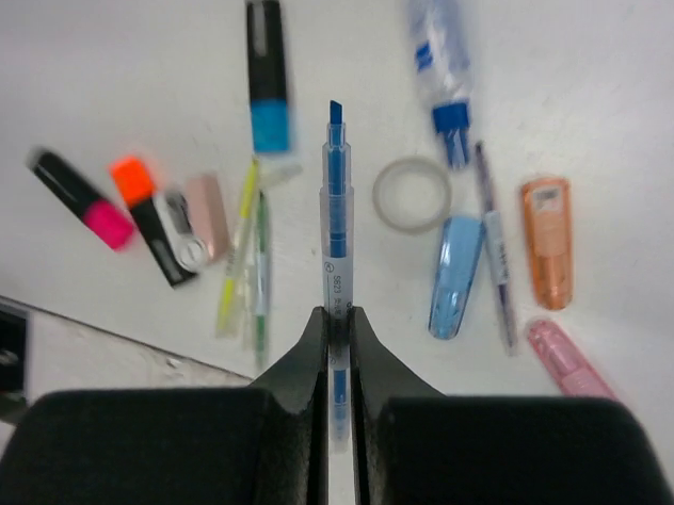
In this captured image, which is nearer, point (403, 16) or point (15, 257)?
point (403, 16)

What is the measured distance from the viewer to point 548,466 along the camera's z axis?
0.099 ft

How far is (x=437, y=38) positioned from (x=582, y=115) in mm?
103

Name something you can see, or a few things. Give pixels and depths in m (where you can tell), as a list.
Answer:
- thin blue pen (335, 225): 0.123 m
- blue-capped tube (444, 61): 0.246 m
- clear tape ring (412, 193)

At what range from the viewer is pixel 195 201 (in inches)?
11.95

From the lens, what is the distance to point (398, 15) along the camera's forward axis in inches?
10.87

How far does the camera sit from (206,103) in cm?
31.7

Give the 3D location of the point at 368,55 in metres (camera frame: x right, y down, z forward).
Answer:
(0.021, -0.133, 0.284)

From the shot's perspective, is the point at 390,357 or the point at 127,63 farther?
the point at 127,63

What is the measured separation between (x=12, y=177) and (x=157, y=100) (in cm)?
16.1

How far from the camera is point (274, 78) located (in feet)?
0.946

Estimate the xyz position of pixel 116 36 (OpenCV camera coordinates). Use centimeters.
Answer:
(-17.1, -16.8, 32.8)

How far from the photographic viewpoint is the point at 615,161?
255mm

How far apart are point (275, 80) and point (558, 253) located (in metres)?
0.218

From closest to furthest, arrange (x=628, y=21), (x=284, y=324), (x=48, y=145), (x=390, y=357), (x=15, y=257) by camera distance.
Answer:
1. (x=390, y=357)
2. (x=628, y=21)
3. (x=284, y=324)
4. (x=48, y=145)
5. (x=15, y=257)

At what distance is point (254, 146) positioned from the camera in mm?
298

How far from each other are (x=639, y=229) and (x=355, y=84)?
20.6 cm

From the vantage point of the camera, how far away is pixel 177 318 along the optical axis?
34.7 cm
